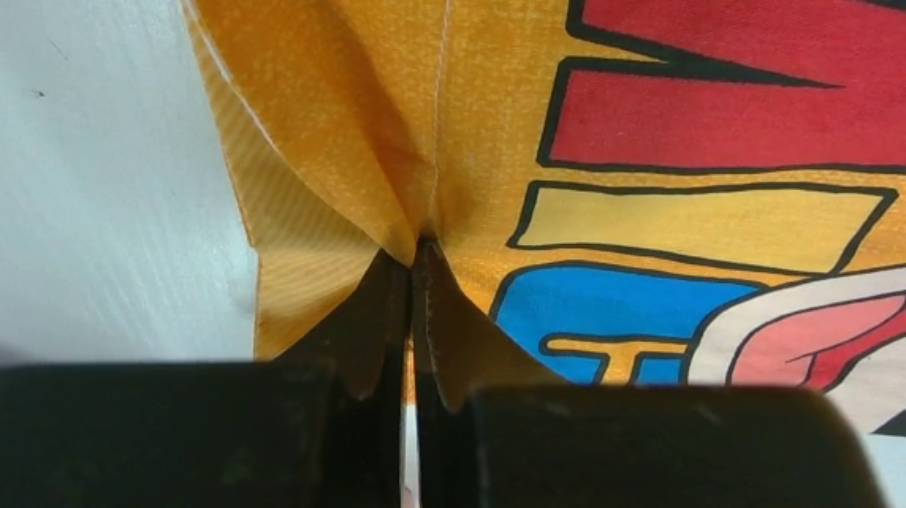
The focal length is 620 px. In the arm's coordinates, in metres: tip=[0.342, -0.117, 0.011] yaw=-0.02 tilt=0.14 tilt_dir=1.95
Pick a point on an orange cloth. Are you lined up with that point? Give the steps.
Orange cloth: pixel (352, 48)
Going straight down, the gripper lands at: (411, 254)
Error right in the image ≈ -0.009 m
Error up in the image ≈ 0.061 m
Image right, in the arm's axes = (cos(yaw), sin(yaw)) = (cos(-0.02), sin(-0.02)) = (1.000, -0.020)
Image up, in the arm's axes = (-sin(yaw), cos(yaw)) = (0.020, 1.000)
Move = error right × image right + error up × image up = -0.009 × (1.000, -0.020) + 0.061 × (0.020, 1.000) = (-0.008, 0.061) m
New position = tip + move = (0.342, -0.117) + (-0.008, 0.061) = (0.334, -0.056) m
Length of the move = √((-0.008)² + 0.061²) = 0.062 m
Lined up (within 0.02 m)? 0.062 ≥ 0.02, so no
